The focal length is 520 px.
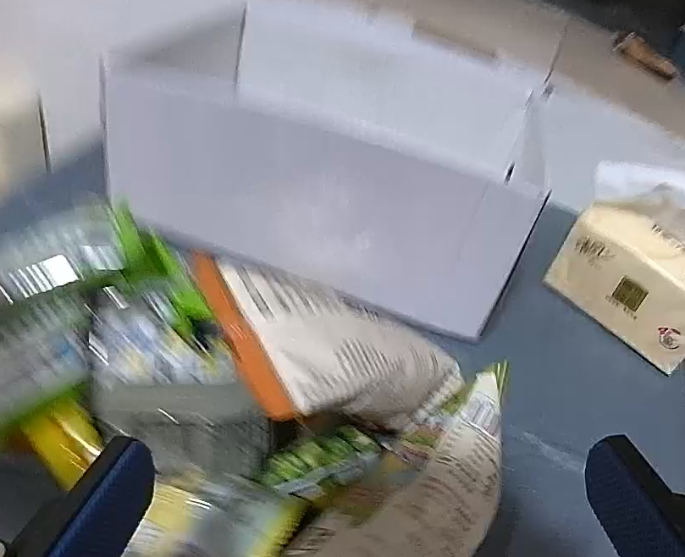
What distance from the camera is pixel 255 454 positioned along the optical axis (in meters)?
0.225

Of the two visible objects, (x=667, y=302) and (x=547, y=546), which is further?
(x=667, y=302)

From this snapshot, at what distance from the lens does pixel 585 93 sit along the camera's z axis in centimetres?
43.4

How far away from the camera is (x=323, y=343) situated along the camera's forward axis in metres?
0.192

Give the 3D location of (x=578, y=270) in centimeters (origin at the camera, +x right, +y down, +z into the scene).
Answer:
(18.2, -0.7, 37.4)

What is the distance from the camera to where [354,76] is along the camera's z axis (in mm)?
456

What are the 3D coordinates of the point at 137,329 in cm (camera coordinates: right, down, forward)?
(-8.8, 2.2, 21.1)

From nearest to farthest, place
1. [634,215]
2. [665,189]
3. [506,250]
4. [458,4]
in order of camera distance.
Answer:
[506,250]
[665,189]
[634,215]
[458,4]

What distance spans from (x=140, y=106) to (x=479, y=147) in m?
0.300

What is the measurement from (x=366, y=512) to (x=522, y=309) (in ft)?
0.795

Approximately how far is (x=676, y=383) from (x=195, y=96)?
409mm

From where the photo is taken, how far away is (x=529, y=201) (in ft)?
0.879

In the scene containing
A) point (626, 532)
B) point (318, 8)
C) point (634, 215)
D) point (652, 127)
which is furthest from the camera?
point (318, 8)

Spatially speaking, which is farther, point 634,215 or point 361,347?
point 634,215

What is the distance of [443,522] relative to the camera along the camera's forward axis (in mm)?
189

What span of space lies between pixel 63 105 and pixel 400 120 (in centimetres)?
60.6

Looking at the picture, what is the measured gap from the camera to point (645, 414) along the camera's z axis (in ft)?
1.053

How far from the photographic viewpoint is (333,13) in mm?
492

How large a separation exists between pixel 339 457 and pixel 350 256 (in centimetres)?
14.3

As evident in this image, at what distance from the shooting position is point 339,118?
19.07 inches

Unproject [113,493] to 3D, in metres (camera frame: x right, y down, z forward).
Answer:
(-0.045, 0.041, 0.088)

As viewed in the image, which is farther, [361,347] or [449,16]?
[449,16]

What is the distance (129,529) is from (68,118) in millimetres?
850
